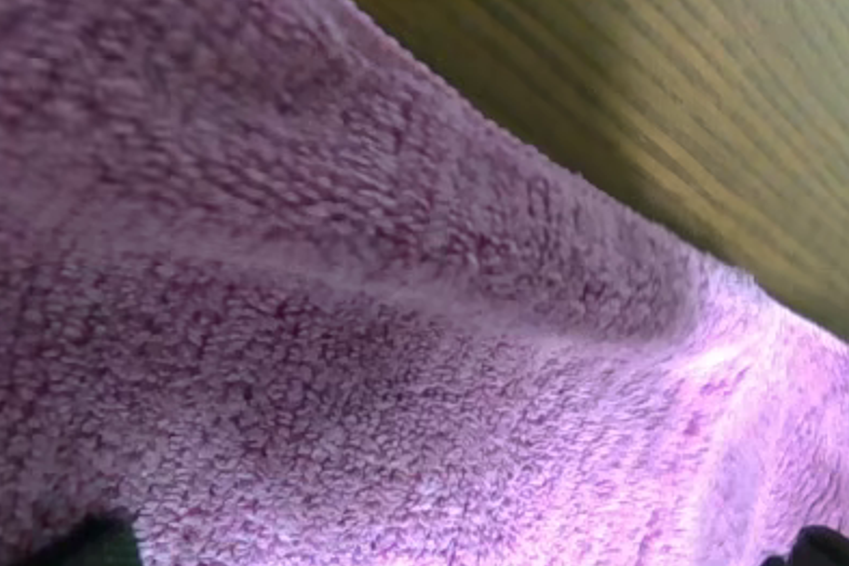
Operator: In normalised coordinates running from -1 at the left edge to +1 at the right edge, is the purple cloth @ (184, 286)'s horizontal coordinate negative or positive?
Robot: Negative.
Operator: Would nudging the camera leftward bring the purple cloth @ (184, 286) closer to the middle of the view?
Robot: Yes.
